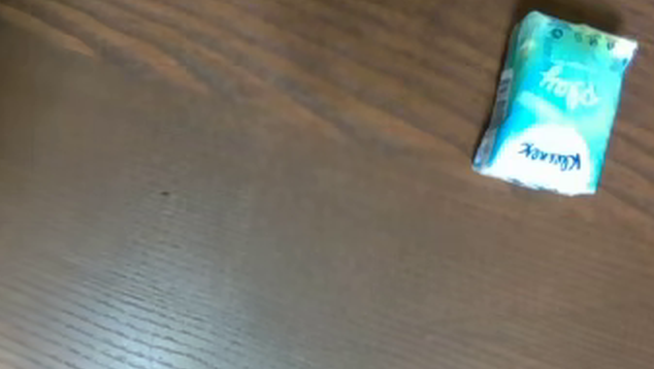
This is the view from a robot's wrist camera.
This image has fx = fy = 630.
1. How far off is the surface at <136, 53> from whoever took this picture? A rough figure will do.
About 317 millimeters.
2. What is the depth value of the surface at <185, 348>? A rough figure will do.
About 320 millimeters.
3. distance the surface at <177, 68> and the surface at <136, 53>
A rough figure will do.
About 22 millimeters.
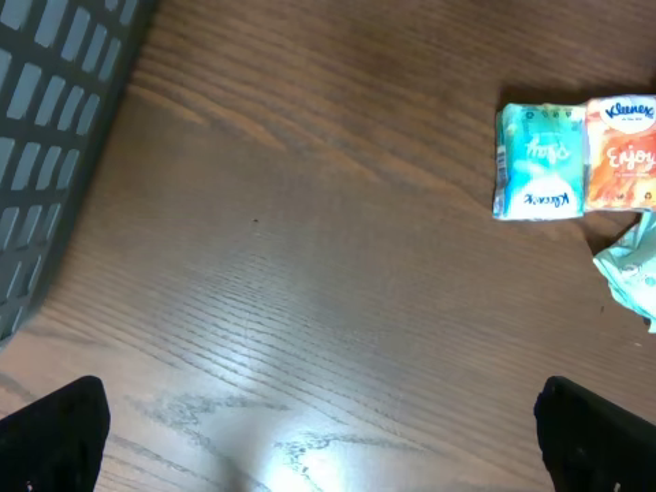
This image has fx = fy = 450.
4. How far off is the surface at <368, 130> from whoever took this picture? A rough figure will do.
About 318 millimeters.
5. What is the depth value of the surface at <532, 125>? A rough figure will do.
About 285 millimeters.
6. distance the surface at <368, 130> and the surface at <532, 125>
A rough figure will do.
About 107 millimeters.
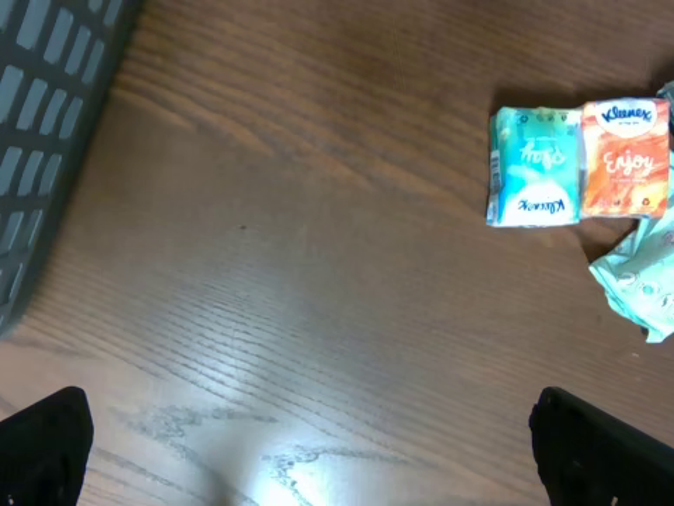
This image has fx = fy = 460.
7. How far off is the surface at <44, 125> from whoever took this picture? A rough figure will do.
About 235 millimeters.
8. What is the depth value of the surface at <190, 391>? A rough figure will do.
About 331 millimeters.
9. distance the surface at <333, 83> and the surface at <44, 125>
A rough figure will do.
About 182 millimeters.
